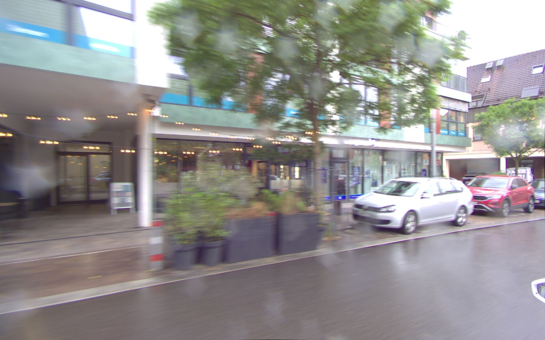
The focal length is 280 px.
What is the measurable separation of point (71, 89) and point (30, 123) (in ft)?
22.1

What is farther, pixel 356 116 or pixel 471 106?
pixel 471 106

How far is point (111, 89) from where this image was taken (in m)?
6.38

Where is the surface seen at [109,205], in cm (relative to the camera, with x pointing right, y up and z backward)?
(-658, -127, -1117)

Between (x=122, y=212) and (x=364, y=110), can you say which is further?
(x=122, y=212)

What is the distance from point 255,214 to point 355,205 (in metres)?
3.88

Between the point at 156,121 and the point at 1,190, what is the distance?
4895mm

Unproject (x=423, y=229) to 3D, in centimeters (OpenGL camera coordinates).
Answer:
(419, -155, -784)

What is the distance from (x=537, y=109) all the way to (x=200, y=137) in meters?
17.7

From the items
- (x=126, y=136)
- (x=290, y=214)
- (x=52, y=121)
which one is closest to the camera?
(x=290, y=214)

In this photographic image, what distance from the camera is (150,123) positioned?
25.1 ft

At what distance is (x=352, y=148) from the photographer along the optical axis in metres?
16.7

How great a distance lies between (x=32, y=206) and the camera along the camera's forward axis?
10.1 m

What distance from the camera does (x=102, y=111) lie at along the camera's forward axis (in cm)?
886

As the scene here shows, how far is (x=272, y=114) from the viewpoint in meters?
5.80

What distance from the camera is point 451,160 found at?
3592 centimetres

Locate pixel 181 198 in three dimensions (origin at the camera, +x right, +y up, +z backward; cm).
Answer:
(-152, -42, -457)

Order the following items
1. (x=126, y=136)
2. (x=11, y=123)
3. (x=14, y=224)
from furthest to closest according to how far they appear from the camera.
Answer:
(x=126, y=136) > (x=11, y=123) > (x=14, y=224)

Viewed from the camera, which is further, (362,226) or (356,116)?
(356,116)

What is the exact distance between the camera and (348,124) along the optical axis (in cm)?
930

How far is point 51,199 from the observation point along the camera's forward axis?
11.6 m

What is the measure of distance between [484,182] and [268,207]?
11.5 m

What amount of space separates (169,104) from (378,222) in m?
7.43
